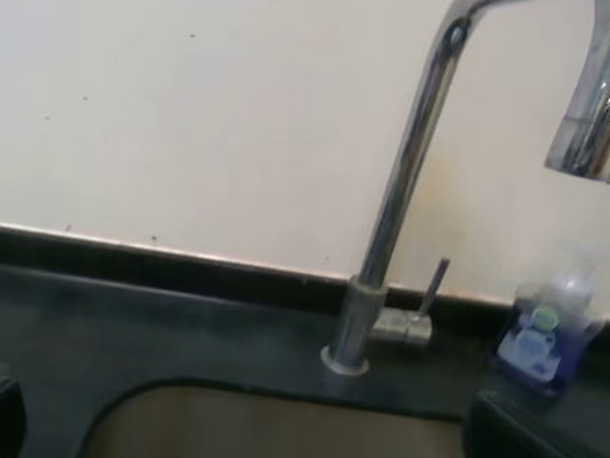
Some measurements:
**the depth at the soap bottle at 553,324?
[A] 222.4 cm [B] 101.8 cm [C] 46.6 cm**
C

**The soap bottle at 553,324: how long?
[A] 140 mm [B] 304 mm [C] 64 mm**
A

